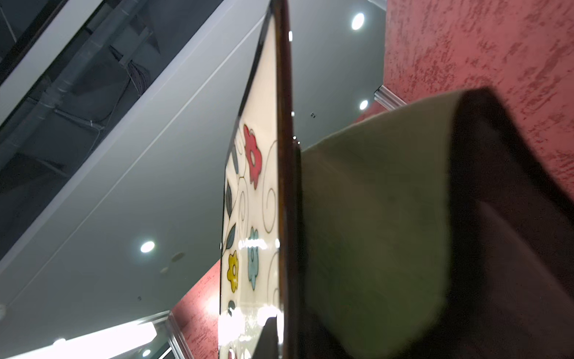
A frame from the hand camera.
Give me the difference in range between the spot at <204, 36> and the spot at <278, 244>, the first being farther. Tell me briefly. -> Estimated 1.434 metres.
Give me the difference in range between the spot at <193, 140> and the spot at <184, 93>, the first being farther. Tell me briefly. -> Estimated 0.280 metres.
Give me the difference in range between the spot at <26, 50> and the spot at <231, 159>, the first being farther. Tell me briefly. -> Estimated 0.834 metres.
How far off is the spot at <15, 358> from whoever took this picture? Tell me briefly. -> Maybe 0.497 metres.
